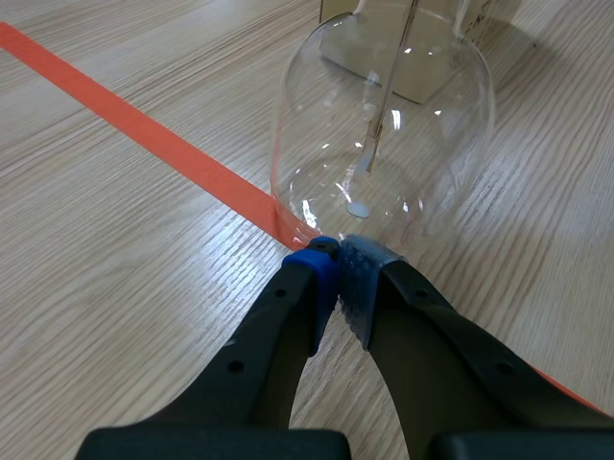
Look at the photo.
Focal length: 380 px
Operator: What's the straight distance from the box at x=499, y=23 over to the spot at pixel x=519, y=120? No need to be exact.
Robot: roughly 6 in
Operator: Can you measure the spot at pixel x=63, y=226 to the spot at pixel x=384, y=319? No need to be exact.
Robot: My estimate is 6 in.
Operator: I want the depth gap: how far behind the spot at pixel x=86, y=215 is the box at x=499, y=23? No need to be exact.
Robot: 6 in.
